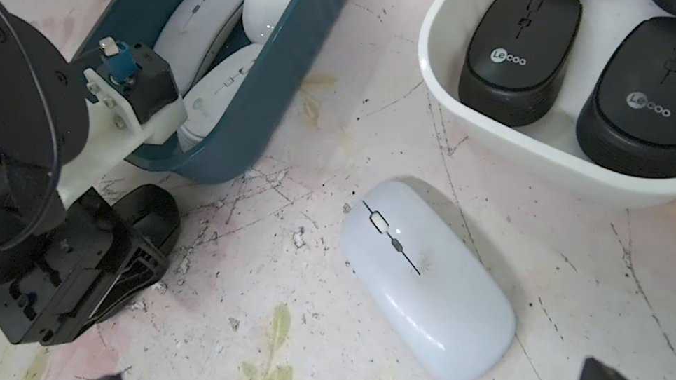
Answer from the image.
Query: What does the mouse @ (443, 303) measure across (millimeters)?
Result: 56 mm wide.
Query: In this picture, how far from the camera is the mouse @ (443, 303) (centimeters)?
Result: The camera is 24.5 cm from the mouse @ (443, 303).
